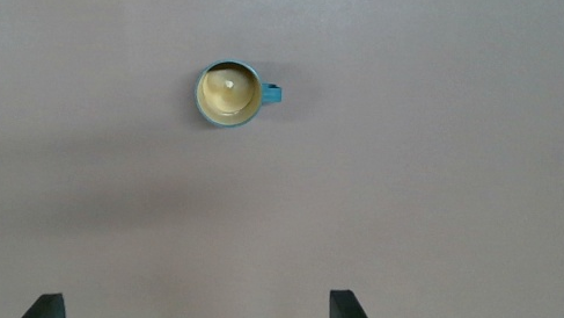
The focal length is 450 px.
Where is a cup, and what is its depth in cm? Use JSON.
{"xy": [231, 93], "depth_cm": 63.4}
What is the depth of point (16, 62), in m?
0.63
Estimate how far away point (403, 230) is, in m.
0.67
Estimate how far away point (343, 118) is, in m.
0.64
